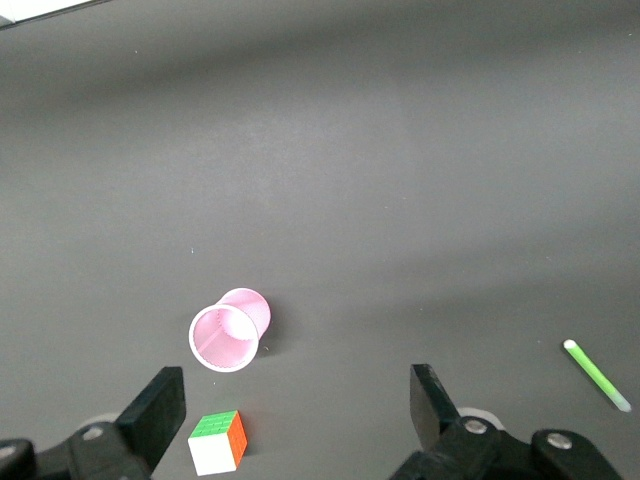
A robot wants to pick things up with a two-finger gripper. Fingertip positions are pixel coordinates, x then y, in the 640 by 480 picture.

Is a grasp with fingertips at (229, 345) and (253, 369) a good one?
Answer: Yes

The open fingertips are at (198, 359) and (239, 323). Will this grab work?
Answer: Yes

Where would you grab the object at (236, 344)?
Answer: [[187, 329], [247, 331]]

